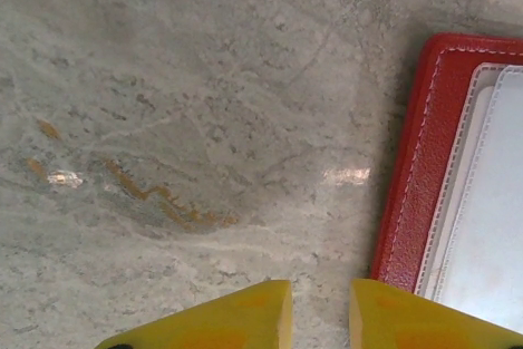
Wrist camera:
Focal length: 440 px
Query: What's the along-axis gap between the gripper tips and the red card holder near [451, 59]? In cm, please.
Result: 2.7
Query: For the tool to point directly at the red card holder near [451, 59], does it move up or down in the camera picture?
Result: up
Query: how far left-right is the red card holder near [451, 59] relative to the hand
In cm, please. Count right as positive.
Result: 2.9
